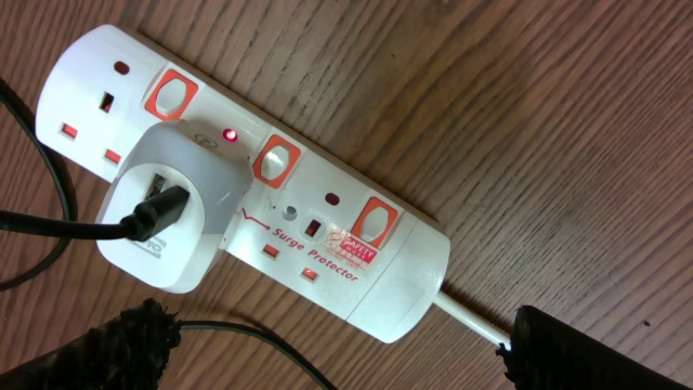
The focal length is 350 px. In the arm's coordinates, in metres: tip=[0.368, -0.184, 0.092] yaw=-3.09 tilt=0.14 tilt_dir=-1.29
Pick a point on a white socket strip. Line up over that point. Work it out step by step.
White socket strip: at (323, 231)
Where the gripper would land: (349, 223)
Gap right in the picture ≈ -0.013 m
Gap up in the picture ≈ -0.003 m
Picture right, in the arm's axes = (cos(yaw), sin(yaw)) = (cos(-3.09), sin(-3.09)) = (-0.999, -0.052)
Picture up, in the arm's axes = (-sin(yaw), cos(yaw)) = (0.052, -0.999)
Move = gap right × picture right + gap up × picture up = -0.013 × (-0.999, -0.052) + (-0.003) × (0.052, -0.999) = (0.013, 0.004) m
Target = tip + move = (0.368, -0.184) + (0.013, 0.004) = (0.381, -0.180) m
Distance to move = √(0.013² + 0.004²) = 0.014 m
Lined up before the move (within 0.02 m)? 0.014 < 0.02, so yes
